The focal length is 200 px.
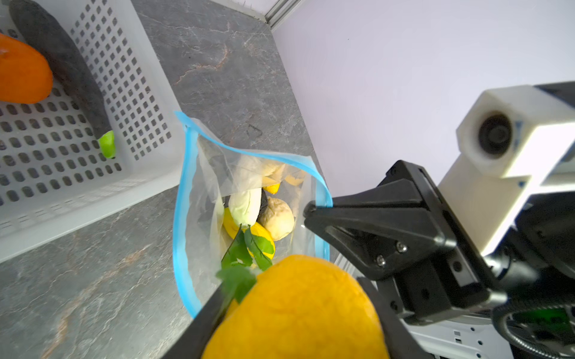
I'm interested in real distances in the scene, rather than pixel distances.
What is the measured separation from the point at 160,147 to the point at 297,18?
593 mm

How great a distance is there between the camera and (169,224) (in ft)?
0.971

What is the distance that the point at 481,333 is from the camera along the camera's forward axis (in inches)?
13.07

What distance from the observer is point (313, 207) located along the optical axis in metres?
0.134

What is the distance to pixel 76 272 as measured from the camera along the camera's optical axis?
0.219 metres

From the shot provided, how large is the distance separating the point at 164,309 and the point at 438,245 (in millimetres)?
322

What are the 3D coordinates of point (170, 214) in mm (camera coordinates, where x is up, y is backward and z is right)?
(-53, -300, -178)

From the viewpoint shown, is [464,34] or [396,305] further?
[464,34]

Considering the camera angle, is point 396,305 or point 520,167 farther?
point 396,305

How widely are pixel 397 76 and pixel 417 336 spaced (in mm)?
550

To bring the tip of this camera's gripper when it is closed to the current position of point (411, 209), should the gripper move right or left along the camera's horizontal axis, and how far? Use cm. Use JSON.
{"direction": "right", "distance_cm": 7.8}

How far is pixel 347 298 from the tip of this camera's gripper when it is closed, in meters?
0.048

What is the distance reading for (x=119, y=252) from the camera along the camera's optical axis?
0.249 metres

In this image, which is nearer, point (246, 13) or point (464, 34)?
point (464, 34)

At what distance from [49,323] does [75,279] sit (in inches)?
1.46

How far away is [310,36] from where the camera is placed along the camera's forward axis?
612 mm

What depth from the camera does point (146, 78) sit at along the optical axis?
22.2cm

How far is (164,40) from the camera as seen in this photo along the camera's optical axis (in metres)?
0.353

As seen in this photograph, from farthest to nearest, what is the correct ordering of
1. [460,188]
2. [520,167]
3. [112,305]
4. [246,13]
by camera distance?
[246,13] → [112,305] → [460,188] → [520,167]

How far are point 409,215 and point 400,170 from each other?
0.158 feet

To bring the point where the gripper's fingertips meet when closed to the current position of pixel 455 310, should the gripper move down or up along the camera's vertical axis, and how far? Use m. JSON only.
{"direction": "down", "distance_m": 0.023}

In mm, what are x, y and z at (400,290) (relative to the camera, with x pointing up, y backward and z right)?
(-74, -141, 77)

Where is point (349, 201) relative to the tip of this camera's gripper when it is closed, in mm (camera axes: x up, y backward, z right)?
(36, -40, 40)

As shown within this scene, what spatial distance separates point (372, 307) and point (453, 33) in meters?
0.637

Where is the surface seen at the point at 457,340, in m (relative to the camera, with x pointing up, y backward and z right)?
(-0.258, -0.340, 0.280)

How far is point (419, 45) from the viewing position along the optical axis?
19.66 inches

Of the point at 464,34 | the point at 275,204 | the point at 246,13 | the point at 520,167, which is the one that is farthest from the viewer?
the point at 246,13
